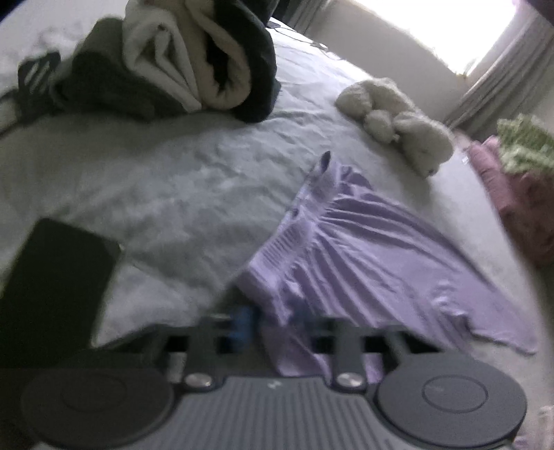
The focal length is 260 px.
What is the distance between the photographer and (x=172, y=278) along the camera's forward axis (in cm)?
15.7

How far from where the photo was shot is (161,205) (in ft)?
0.591

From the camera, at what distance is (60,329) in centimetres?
10.3

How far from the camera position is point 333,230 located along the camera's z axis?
23.9 centimetres

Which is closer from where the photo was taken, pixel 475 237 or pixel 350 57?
pixel 475 237

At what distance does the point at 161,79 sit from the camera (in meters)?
0.212

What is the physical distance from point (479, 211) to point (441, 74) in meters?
1.883

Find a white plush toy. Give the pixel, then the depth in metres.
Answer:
(398, 121), 0.438 metres

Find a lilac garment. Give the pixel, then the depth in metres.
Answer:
[364,249], 0.243 metres

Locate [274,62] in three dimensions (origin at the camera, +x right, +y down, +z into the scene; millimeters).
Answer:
(1, -214, 251)

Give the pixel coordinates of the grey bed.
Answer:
(172, 193)

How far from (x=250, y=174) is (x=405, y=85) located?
236.5 cm

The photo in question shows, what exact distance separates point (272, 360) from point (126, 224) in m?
0.135

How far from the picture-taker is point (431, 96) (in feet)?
5.600

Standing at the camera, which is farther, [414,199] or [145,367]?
[414,199]

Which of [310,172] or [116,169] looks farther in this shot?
[310,172]

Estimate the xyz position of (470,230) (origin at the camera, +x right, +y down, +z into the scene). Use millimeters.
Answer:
(446, -32, 463)

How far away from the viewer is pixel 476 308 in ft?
0.972

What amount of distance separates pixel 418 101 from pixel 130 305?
8.321 ft

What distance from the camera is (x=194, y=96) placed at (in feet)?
0.835

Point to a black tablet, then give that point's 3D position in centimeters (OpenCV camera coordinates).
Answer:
(58, 277), at (-13.2, 2.0, 11.7)
